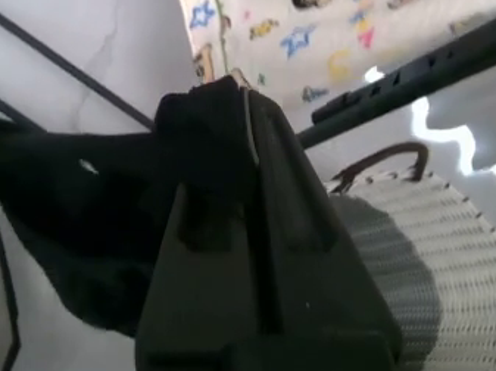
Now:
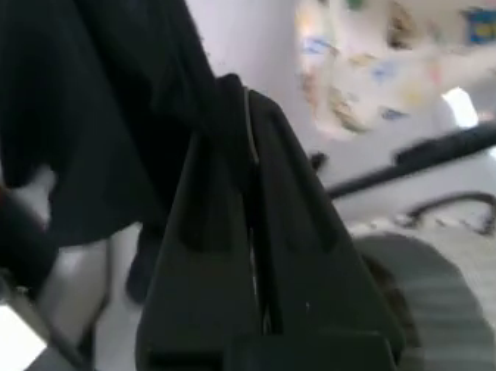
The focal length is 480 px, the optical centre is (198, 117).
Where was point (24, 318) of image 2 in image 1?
out of view
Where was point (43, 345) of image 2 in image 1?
out of view
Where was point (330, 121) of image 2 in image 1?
hidden
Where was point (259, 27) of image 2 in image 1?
out of view
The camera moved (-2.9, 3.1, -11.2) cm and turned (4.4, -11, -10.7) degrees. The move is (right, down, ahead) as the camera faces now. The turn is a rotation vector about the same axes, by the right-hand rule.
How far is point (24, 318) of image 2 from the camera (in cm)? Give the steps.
In image 1: out of view, so can't triangulate
Depth: about 40.3 cm
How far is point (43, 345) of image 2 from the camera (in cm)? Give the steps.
In image 1: out of view, so can't triangulate
Depth: about 40.0 cm
